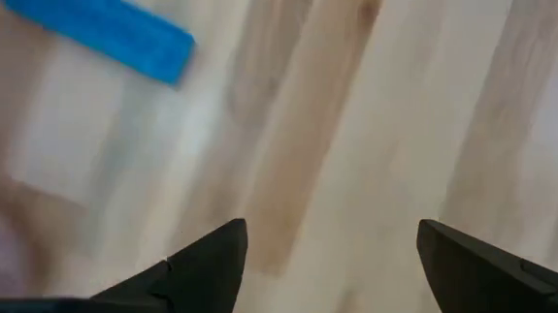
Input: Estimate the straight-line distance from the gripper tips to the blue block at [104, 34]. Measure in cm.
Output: 17.4cm.
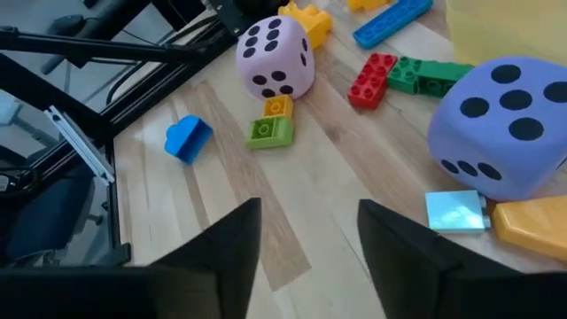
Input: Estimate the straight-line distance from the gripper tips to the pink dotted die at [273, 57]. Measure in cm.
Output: 25.4cm.
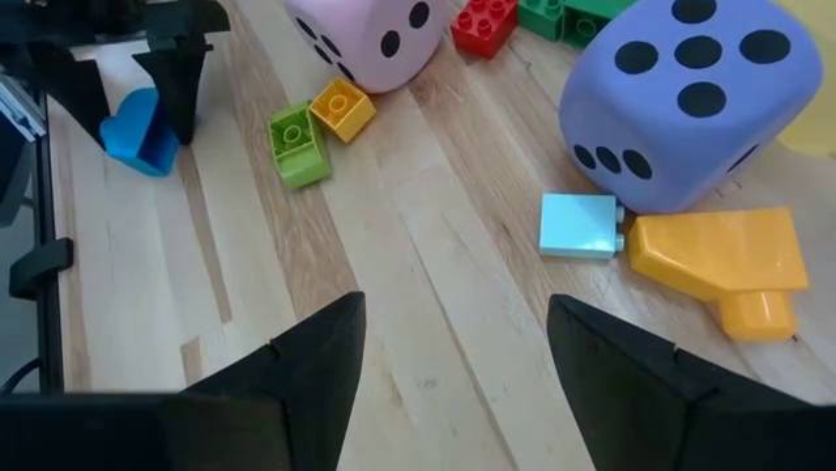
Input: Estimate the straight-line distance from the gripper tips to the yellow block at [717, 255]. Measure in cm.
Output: 15.2cm.
